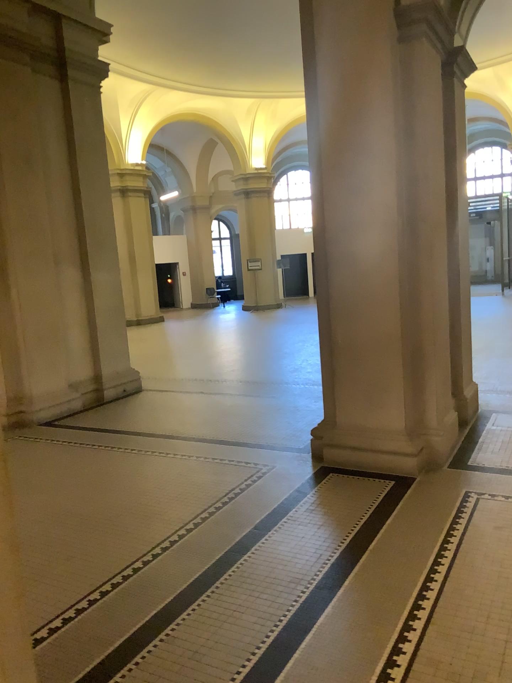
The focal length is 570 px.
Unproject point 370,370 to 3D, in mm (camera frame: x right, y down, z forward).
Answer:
(856, 272, 4191)

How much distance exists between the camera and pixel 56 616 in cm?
259

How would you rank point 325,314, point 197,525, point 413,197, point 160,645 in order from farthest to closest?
point 325,314 → point 413,197 → point 197,525 → point 160,645

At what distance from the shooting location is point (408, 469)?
4.02 m

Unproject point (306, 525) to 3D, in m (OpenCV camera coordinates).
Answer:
(0.31, 1.14, 3.36)

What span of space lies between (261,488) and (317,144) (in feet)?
8.23

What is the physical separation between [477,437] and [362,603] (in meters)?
2.50

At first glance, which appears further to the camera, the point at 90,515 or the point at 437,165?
the point at 437,165

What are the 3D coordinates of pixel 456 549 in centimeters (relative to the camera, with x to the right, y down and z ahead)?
(105, 112, 295)

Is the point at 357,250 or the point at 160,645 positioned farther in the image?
the point at 357,250

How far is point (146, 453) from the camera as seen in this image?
16.0 ft

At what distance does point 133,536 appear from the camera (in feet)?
11.1

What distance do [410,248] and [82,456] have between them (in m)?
3.23

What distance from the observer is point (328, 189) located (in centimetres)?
413

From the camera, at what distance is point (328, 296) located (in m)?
4.27

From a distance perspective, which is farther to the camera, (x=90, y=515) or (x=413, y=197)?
(x=413, y=197)

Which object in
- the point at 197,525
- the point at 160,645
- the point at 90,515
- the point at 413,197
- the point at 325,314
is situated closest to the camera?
the point at 160,645

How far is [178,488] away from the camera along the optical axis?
4094 mm

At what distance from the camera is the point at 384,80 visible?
389 centimetres

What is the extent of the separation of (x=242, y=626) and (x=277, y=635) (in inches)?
6.5

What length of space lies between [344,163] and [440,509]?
2420 millimetres

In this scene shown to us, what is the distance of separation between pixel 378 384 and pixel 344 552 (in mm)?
1476

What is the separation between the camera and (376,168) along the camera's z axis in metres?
3.96
